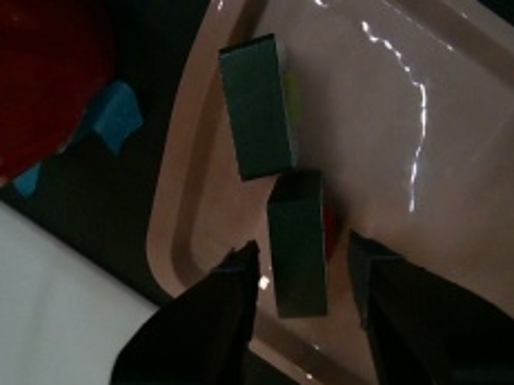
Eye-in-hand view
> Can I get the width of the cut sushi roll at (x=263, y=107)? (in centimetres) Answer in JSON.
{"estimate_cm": 2.1}
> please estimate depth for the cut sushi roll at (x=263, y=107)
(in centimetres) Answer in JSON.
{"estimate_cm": 12.6}
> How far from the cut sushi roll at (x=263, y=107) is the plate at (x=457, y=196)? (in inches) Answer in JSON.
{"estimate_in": 3.6}
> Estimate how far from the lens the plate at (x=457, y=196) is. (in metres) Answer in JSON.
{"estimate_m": 0.155}
